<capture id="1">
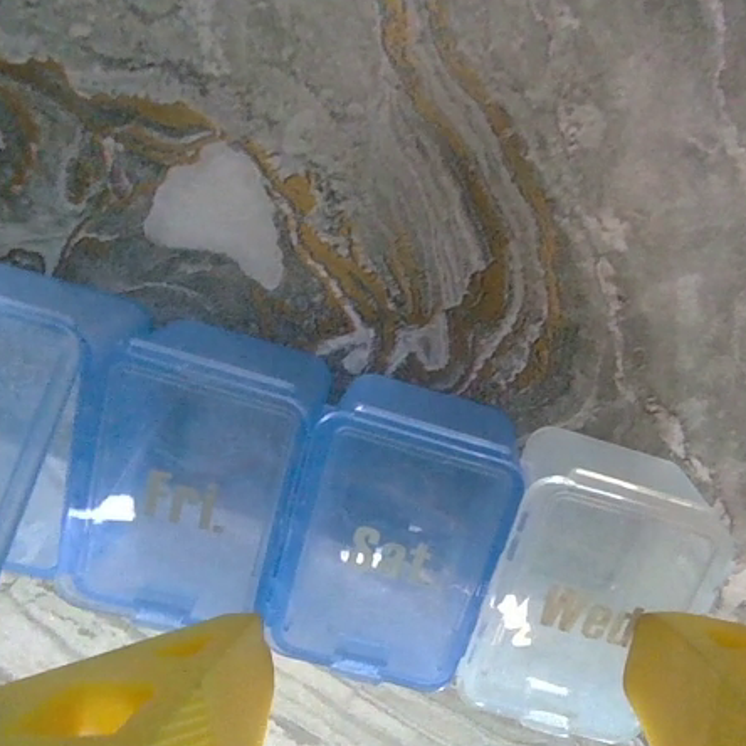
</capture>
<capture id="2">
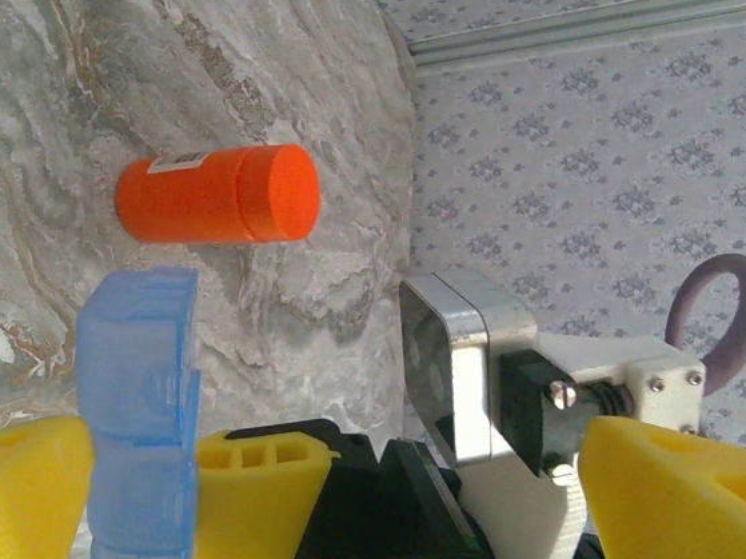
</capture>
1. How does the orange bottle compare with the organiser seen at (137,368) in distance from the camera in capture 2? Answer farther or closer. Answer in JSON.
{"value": "farther"}
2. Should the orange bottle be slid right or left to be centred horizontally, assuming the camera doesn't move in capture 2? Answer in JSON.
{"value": "right"}
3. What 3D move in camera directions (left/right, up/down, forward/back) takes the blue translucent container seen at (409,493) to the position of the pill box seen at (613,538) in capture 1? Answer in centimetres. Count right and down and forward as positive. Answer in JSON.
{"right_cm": 2.7, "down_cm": 0.6, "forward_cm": 0.2}
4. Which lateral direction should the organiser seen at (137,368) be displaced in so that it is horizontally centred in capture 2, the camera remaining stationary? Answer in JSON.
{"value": "right"}
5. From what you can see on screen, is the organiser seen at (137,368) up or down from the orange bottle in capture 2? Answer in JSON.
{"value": "down"}
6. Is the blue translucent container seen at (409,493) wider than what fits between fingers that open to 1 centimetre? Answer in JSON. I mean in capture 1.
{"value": true}
